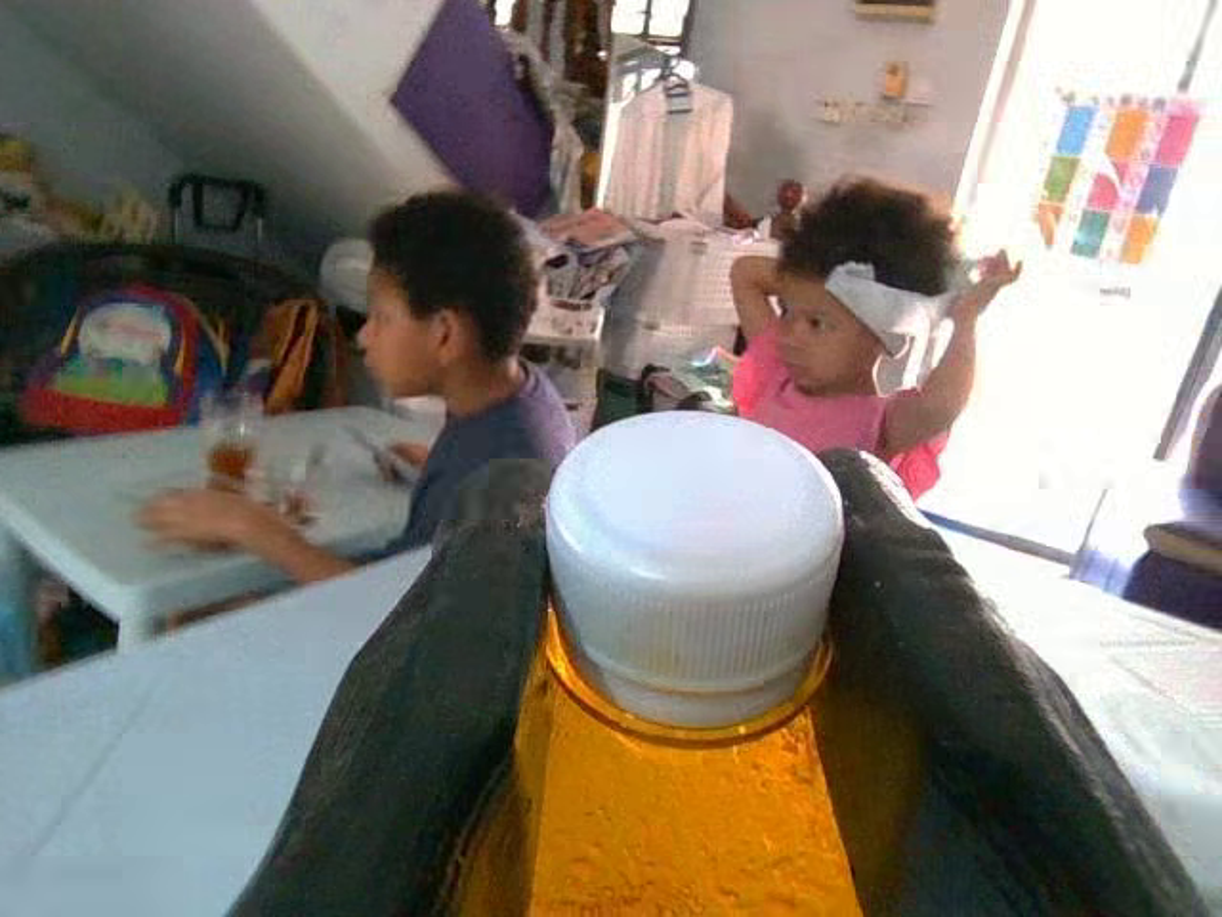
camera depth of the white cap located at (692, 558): 6 centimetres
